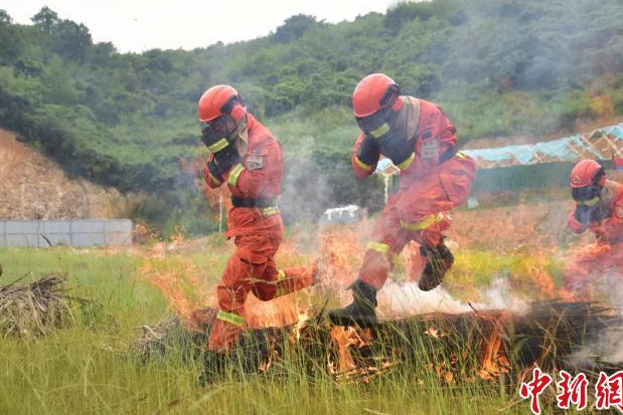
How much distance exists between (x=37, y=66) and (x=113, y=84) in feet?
18.1

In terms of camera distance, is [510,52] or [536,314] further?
[510,52]

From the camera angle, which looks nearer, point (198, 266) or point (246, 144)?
point (246, 144)

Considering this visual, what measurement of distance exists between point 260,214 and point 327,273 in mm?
839

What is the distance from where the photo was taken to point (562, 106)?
20.3 m

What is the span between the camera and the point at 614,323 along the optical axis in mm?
5026

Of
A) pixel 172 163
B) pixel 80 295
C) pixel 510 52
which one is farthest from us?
pixel 172 163

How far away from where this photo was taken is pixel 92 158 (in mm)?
24813

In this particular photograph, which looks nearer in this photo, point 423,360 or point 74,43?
point 423,360

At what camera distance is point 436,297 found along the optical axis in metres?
6.66

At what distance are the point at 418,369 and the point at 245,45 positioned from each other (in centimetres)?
992

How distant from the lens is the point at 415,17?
37.9ft

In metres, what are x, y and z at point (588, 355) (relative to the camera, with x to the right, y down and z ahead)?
(1.76, 0.94, 4.66)

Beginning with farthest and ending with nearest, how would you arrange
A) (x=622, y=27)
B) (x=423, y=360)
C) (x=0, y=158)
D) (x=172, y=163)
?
(x=0, y=158) > (x=172, y=163) > (x=622, y=27) > (x=423, y=360)

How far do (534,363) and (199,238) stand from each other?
9.26 metres

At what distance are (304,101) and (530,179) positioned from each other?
5.93 meters

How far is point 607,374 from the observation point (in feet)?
13.9

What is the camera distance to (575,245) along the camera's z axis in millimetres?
10411

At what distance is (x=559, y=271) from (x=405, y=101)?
13.6 feet

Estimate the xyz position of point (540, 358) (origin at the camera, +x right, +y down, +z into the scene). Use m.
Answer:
(1.48, 0.97, 4.72)

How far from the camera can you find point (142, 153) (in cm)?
2269

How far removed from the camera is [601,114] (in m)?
20.5

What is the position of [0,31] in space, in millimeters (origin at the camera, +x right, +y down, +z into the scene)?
(-10830, -6134, 25117)
